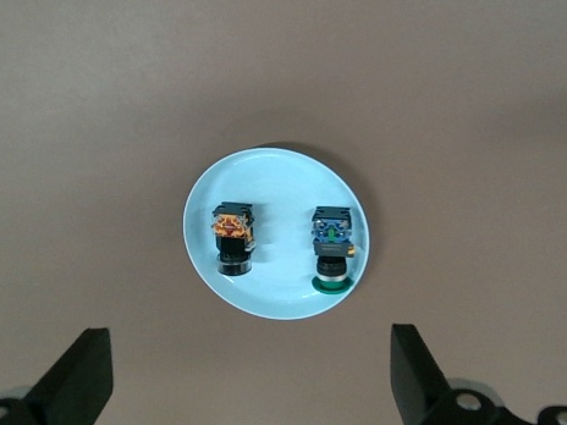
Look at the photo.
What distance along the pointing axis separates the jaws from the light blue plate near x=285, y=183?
~296mm
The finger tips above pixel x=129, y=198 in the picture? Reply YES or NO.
NO
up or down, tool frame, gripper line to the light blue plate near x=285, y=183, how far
11mm up
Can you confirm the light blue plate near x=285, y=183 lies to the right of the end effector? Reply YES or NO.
YES
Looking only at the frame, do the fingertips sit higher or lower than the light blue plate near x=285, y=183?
lower
